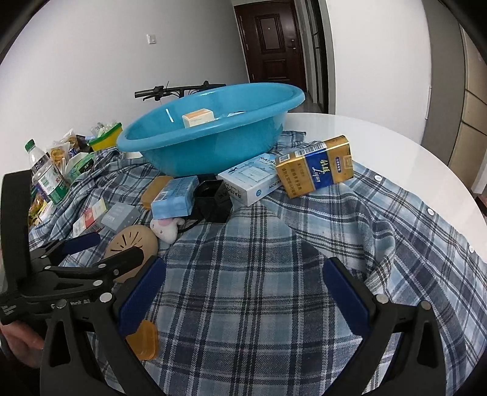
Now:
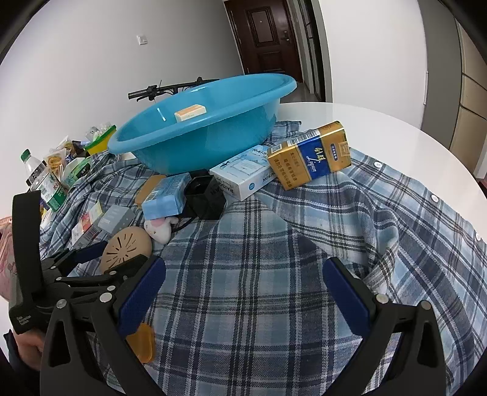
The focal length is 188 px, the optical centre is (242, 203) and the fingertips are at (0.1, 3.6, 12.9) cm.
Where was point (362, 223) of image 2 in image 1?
[362, 232]
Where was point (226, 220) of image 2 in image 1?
[233, 224]
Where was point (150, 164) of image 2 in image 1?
[158, 164]
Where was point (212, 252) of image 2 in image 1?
[219, 254]
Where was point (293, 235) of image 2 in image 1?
[297, 241]
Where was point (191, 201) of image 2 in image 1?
[199, 203]
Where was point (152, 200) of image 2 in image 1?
[162, 200]
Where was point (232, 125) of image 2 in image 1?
[241, 133]
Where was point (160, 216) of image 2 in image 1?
[169, 216]
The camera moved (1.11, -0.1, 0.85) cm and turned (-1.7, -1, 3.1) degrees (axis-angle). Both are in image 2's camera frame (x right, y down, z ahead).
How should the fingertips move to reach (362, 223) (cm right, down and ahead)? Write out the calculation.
Same point in image 1: (362, 232)
Lens distortion: too large to triangulate
Depth ≈ 14.0 cm
Right of the camera ≈ 10.6 cm
Down from the camera ≈ 1.8 cm
From the fingertips = (right, down, depth) - fingertips = (10.6, 1.8, 14.0) - (0.1, 3.6, 12.9) = (10.5, -1.8, 1.1) cm
Between the fingers? no
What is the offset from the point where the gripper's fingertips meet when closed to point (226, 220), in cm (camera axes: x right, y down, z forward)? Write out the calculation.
Same point in image 1: (233, 224)
Lens distortion: small
Without the rotation = (233, 224) rotated by (1.7, 1, -3.1) degrees = (237, 219)
Disparity in x = 237 - 226 = 11 px
Pixels from centre = 237 - 242 = -5 px
Depth = (focal length × move right - pixels from centre × move ahead) / disparity = (188 × 1.11 - (-5) × 0.85) / 11 = (208.68 - (-4.25)) / 11 = 212.93 / 11 = 19.4 cm
Right of the camera = (x - centre x) × depth / focal length = (226 - 242) × 19.4 / 188 = -1.7 cm
Down from the camera = (y - centre y) × depth / focal length = (220 - 203) × 19.4 / 188 = 1.8 cm
From the fingertips = (right, down, depth) - fingertips = (-1.7, 1.8, 19.4) - (0.1, 3.6, 12.9) = (-1.8, -1.8, 6.5) cm
Between the fingers? no
